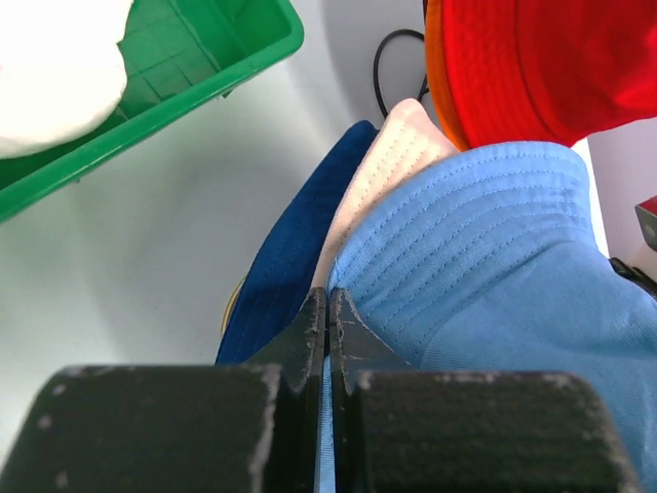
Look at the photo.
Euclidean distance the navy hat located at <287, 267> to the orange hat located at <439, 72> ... 223 mm
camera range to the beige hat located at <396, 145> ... 175 mm
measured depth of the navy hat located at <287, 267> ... 159 mm
